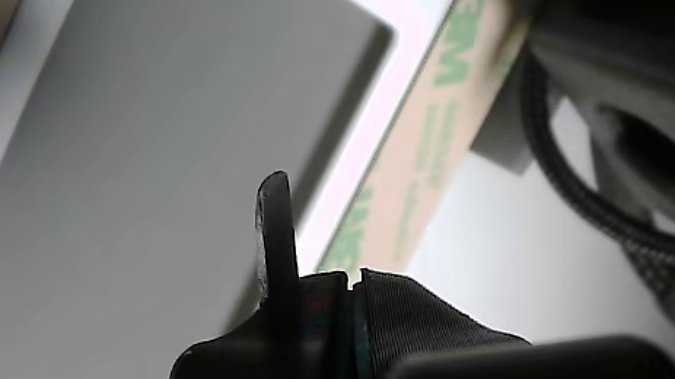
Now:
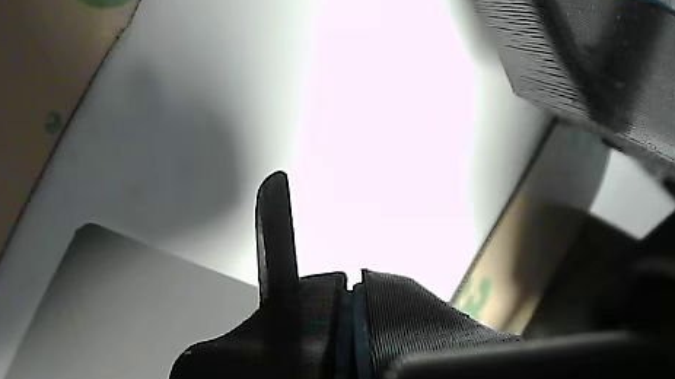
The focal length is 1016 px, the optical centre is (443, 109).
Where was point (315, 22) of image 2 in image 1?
out of view
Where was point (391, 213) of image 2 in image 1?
out of view
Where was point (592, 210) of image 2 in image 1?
out of view
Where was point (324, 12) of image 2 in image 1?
out of view
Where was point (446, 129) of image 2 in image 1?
out of view
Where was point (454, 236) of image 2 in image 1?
out of view
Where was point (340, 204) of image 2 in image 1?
out of view
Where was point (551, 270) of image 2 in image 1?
out of view
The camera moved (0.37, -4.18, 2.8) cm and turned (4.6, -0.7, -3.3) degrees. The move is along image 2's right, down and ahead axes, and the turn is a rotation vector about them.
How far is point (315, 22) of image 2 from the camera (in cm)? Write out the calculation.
Match in image 1: out of view, so can't triangulate
Depth by eye ≈ 13.8 cm
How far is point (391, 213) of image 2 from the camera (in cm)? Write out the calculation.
Match in image 1: out of view, so can't triangulate
Depth by eye ≈ 16.7 cm
